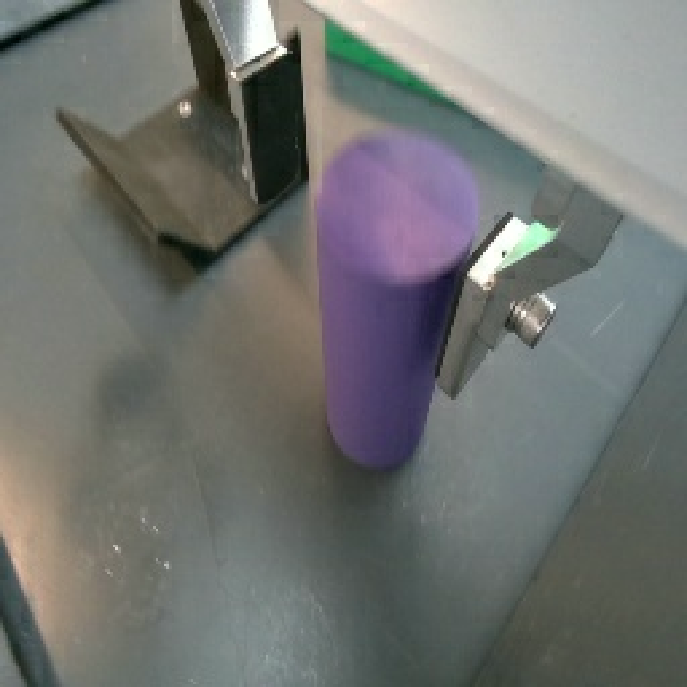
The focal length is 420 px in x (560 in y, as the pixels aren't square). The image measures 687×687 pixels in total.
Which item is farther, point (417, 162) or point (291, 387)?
point (291, 387)

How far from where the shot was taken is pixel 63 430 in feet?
0.679

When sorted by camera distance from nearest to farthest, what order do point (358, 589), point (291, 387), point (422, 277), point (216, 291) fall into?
point (422, 277) → point (358, 589) → point (291, 387) → point (216, 291)

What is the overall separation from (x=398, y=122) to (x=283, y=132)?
0.193 m

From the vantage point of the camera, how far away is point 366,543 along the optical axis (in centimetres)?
18.1

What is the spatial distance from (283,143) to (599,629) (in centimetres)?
16.2

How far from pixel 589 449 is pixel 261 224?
203 mm

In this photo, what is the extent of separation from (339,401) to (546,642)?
9.8 cm

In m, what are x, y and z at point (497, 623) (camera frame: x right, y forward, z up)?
(0.065, 0.166, -0.084)

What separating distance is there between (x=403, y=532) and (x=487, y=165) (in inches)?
7.81

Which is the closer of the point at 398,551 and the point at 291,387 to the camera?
the point at 398,551

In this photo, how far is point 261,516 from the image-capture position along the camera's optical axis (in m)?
0.187

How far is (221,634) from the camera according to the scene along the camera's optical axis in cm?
16.7

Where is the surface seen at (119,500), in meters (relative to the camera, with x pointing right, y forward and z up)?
(-0.100, 0.191, -0.054)

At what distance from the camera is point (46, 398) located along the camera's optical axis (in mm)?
215

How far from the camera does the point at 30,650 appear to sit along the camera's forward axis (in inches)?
6.54

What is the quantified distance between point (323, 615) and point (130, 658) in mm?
77

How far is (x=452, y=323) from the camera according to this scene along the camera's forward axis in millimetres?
128

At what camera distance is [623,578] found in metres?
0.144

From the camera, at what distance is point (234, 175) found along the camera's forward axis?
275 millimetres

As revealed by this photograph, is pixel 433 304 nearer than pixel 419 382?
Yes

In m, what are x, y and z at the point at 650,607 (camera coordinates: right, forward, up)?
(0.101, 0.134, -0.064)

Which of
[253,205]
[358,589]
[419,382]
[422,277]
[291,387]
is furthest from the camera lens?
[253,205]
